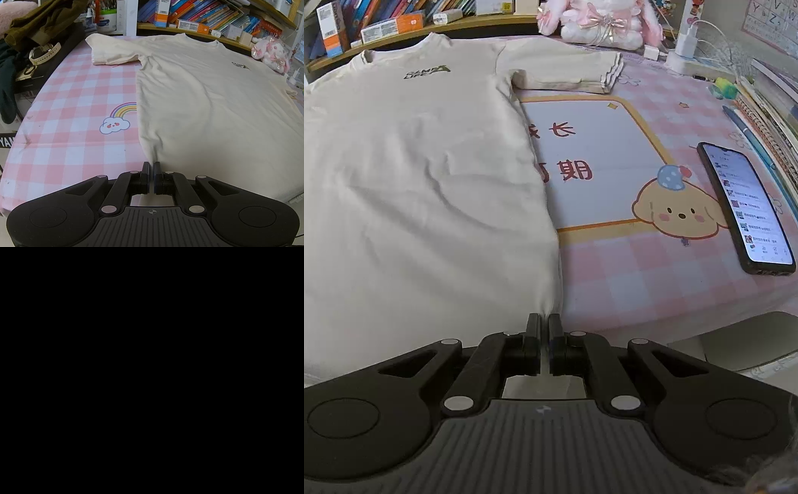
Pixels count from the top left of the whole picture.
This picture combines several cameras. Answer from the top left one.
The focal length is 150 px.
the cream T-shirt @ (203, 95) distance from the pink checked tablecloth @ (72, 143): 232 mm.
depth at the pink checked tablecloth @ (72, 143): 176 mm.
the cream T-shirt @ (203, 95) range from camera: 265 mm.
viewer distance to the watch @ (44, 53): 293 mm.
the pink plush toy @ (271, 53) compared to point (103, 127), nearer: Point (103, 127).
